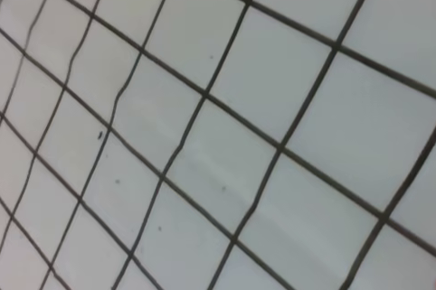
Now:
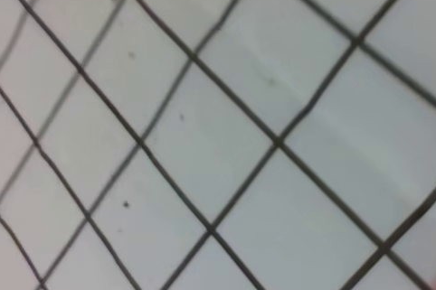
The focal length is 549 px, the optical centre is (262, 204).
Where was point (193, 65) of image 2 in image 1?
[163, 184]
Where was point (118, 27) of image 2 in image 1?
[104, 161]
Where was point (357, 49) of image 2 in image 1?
[281, 154]
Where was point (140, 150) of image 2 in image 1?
[131, 261]
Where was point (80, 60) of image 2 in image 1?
[80, 191]
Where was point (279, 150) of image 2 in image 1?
[235, 246]
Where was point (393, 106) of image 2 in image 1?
[315, 197]
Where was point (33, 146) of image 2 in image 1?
[49, 271]
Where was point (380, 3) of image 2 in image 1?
[293, 114]
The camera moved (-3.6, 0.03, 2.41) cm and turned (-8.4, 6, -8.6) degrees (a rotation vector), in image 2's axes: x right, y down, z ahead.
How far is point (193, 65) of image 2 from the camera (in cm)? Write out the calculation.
Same point in image 1: (163, 184)
Lens distortion: small
Without the rotation = (163, 184) rotated by (8.4, -6, 8.6) degrees = (110, 81)
Shift in x = 110 − 193 = -83 px
Pixels from centre = 110 − 262 = -152 px
Depth = (focal length × move right − pixels from centre × move ahead) ÷ shift = (549 × (-3.6) − (-152) × 2.41) ÷ (-83) = (-1976.4 − (-366.32)) ÷ (-83) = -1610.08 ÷ (-83) = 19.4 cm
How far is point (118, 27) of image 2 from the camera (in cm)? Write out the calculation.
Same point in image 1: (104, 161)
Lens distortion: small
Without the rotation = (104, 161) rotated by (8.4, -6, 8.6) degrees = (50, 46)
Shift in x = 50 − 118 = -68 px
Pixels from centre = 50 − 262 = -212 px
Depth = (focal length × move right − pixels from centre × move ahead) ÷ shift = (549 × (-3.6) − (-212) × 2.41) ÷ (-68) = (-1976.4 − (-510.92)) ÷ (-68) = -1465.48 ÷ (-68) = 21.6 cm
